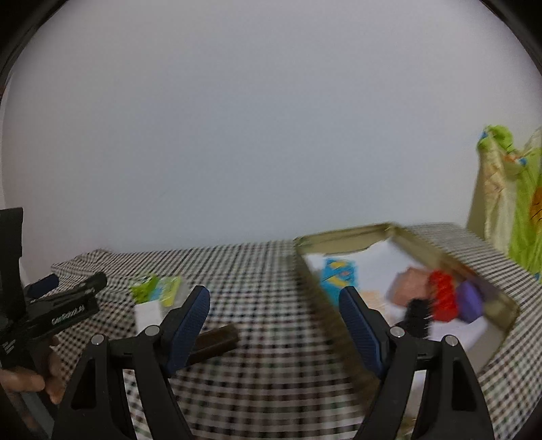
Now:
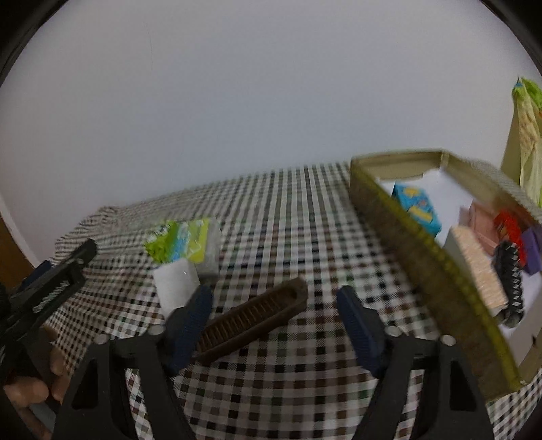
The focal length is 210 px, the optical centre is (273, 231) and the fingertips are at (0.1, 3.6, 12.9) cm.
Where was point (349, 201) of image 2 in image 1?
[293, 273]
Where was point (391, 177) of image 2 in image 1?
[336, 252]
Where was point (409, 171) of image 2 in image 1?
[355, 244]
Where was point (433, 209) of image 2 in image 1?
[354, 278]
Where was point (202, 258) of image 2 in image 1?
[171, 304]
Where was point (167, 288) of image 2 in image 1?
[144, 319]
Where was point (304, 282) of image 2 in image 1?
[239, 330]
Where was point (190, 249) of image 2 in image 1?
[164, 296]
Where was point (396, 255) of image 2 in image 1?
[319, 315]
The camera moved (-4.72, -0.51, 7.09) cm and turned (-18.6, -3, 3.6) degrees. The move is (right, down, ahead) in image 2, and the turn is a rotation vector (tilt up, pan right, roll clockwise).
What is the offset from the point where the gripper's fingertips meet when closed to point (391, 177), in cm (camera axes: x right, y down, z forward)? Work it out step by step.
Same point in image 1: (336, 252)
Lens distortion: too large to triangulate
Depth by eye ≈ 25.8 cm
Right of the camera ≈ 16.7 cm
Down from the camera ≈ -7.6 cm
From the fingertips = (right, down, depth) − fingertips = (16.7, -7.6, 25.8) − (0.1, 3.6, 12.9) = (16.6, -11.2, 12.9) cm
Between the fingers? no
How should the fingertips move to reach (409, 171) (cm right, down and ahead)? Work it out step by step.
Same point in image 1: (355, 244)
Lens distortion: too large to triangulate
Depth by eye ≈ 25.5 cm
Right of the camera ≈ 20.2 cm
Down from the camera ≈ -9.0 cm
From the fingertips = (right, down, depth) − fingertips = (20.2, -9.0, 25.5) − (0.1, 3.6, 12.9) = (20.1, -12.6, 12.6) cm
Between the fingers? no
